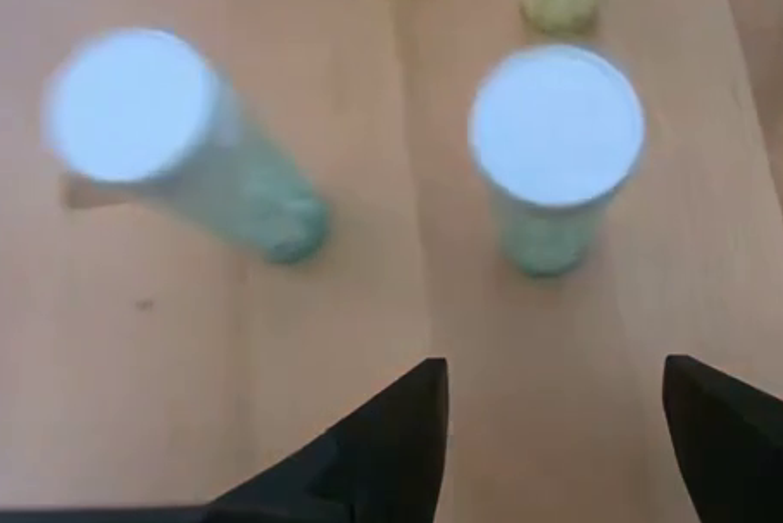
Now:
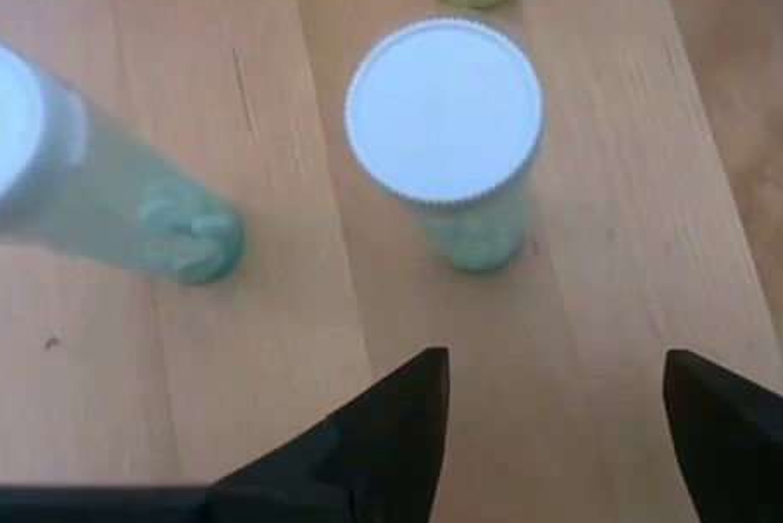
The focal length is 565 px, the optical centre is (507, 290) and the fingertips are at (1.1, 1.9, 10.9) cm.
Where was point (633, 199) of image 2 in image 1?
[692, 220]
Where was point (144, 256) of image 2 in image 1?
[246, 231]
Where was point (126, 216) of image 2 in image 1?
[245, 194]
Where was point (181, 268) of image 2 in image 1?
[274, 245]
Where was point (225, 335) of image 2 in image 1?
[299, 314]
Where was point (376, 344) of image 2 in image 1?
[439, 335]
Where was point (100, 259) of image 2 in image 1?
[213, 231]
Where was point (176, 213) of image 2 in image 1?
[278, 196]
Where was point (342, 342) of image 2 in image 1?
[409, 331]
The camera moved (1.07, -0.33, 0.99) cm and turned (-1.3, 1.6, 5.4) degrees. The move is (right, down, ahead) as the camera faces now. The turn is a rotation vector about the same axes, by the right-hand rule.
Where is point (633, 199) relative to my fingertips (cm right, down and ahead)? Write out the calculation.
Match in image 1: (692, 220)
Lens distortion: small
With the camera's turn undone = (692, 220) rotated by (1.3, -1.6, -5.4) degrees = (667, 191)
Parallax in x = 667 - 633 = 34 px
Pixels from centre = 667 - 507 = 160 px
Depth = (focal length · move right - pixels from centre · move ahead) / parallax = (565 · 1.07 - 160 · 0.99) / 34 = (604.55 - 158.4) / 34 = 446.15 / 34 = 13.1 cm
Right of the camera = (x - centre x) · depth / focal length = (633 - 507) · 13.1 / 565 = 2.9 cm
Down from the camera = (y - centre y) · depth / focal length = (199 - 290) · 13.1 / 565 = -2.1 cm
From the fingertips = (right, down, depth) - fingertips = (2.9, -2.1, 13.1) - (1.1, 1.9, 10.9) = (1.8, -4.0, 2.2) cm
Between the fingers? no
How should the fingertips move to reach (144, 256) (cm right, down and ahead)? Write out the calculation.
Match in image 1: (246, 231)
Lens distortion: small
With the camera's turn undone = (246, 231) rotated by (1.3, -1.6, -5.4) degrees = (221, 243)
Parallax in x = 221 - 144 = 77 px
Pixels from centre = 221 - 507 = -286 px
Depth = (focal length · move right - pixels from centre · move ahead) / parallax = (565 · 1.07 - (-286) · 0.99) / 77 = (604.55 - (-283.14)) / 77 = 887.69 / 77 = 11.5 cm
Right of the camera = (x - centre x) · depth / focal length = (144 - 507) · 11.5 / 565 = -7.4 cm
Down from the camera = (y - centre y) · depth / focal length = (256 - 290) · 11.5 / 565 = -0.7 cm
From the fingertips = (right, down, depth) - fingertips = (-7.4, -0.7, 11.5) - (1.1, 1.9, 10.9) = (-8.5, -2.6, 0.6) cm
Between the fingers? no
